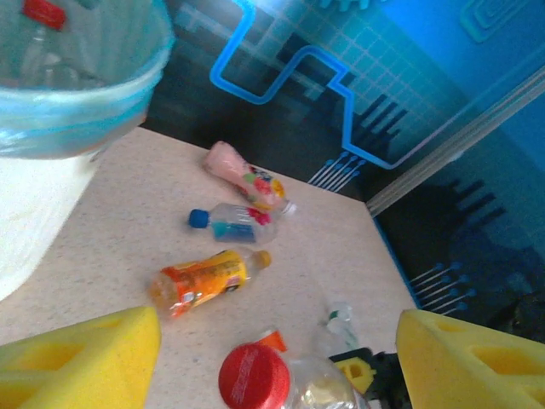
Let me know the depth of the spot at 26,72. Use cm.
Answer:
28.0 centimetres
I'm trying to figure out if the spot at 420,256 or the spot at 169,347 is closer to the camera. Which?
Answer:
The spot at 169,347
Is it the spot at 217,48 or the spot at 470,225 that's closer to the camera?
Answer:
The spot at 217,48
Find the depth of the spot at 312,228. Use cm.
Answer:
77.6 centimetres
